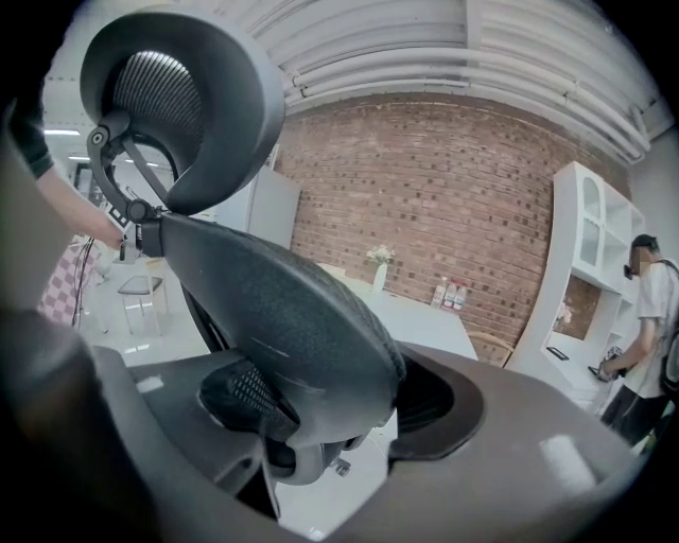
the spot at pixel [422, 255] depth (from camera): 1.09 m
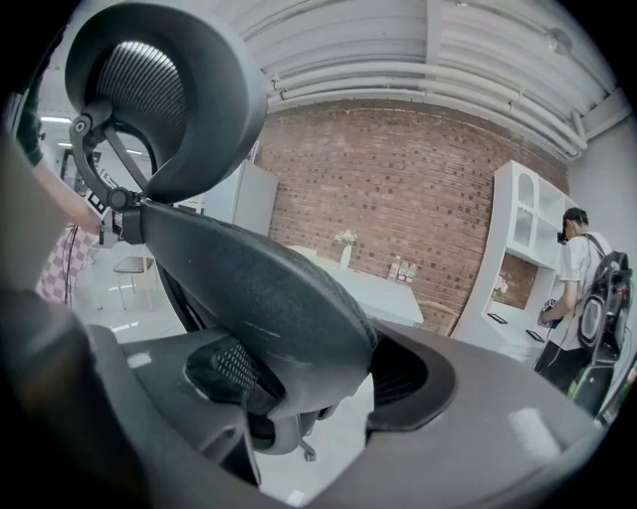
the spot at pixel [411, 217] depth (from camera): 1.15 m
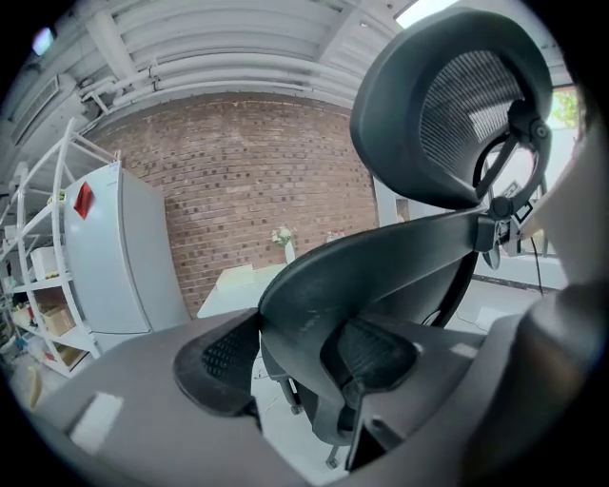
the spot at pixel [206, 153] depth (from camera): 0.98 m
